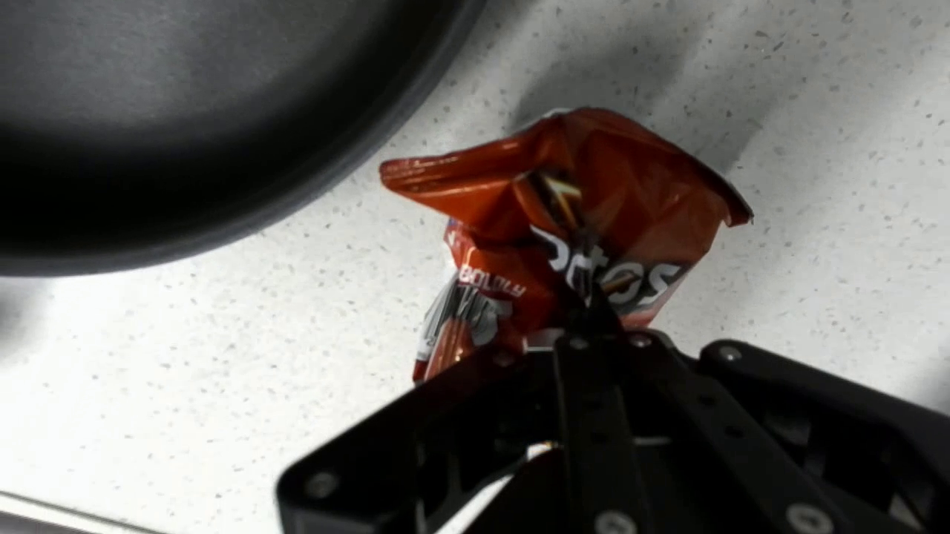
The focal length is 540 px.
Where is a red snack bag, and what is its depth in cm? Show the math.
Location: (582, 205)
Edge pixels: (539, 120), (583, 297)
Span in pixels = √((583 - 539)² + (297 - 120)²) = 182 px
Physical span ≈ 5.1 cm
Distance from the camera = focal length × physical span / span in pixels = 540 × 5.1 / 182 = 15.1 cm
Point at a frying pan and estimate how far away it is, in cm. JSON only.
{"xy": [196, 108], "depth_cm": 18.9}
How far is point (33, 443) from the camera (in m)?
0.255
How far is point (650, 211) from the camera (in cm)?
15.1
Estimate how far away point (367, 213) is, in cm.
22.0
